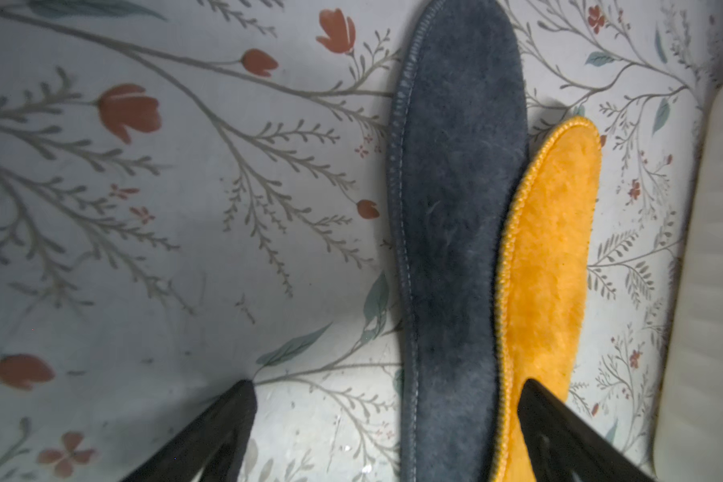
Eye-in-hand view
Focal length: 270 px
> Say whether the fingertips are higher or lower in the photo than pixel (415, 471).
Higher.
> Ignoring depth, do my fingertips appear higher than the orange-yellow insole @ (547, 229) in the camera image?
No.
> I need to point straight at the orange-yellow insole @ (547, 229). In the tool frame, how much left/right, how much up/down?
83 millimeters to the right, then 30 millimeters up.
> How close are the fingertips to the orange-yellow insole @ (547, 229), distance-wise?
About 109 millimeters.
